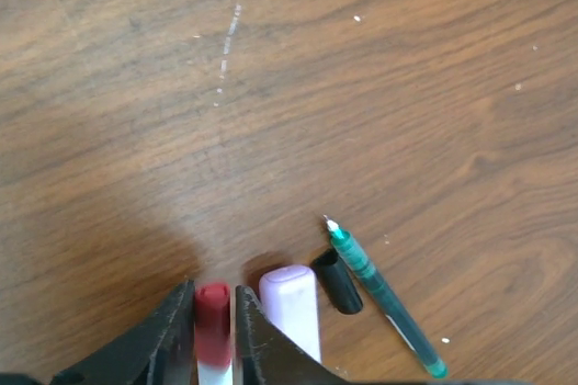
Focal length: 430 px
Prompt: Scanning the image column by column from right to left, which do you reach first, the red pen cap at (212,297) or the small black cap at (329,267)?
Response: the small black cap

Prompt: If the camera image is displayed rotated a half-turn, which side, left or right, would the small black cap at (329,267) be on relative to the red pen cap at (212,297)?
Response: left

